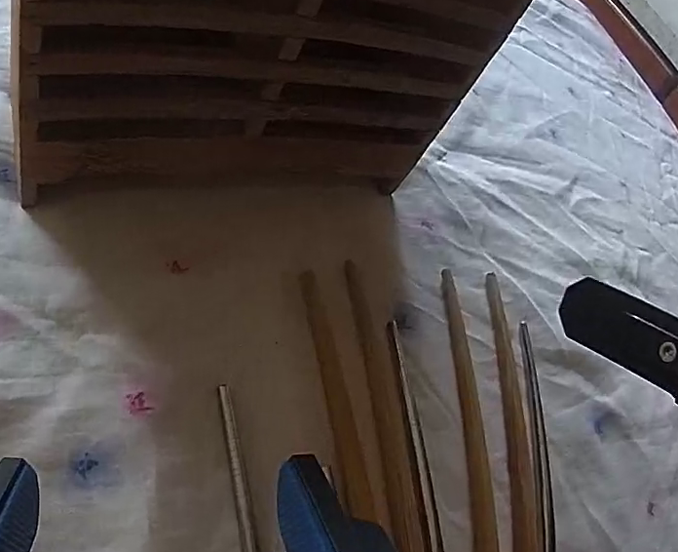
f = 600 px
Operator: whether the metal chopstick @ <244, 536> is farther from the viewer than point <354, 60>
Answer yes or no.
Robot: No
Operator: is point <560, 384> nearer to camera compared to the wooden utensil holder @ <261, 0>
Answer yes or no.
Robot: No
Operator: How much distance separates the camera from point <67, 423>?
Robot: Roughly 13.1 centimeters.
Operator: Determine whether point <461, 360> is positioned farther from the camera than point <453, 212>. Answer yes or no.
Robot: No
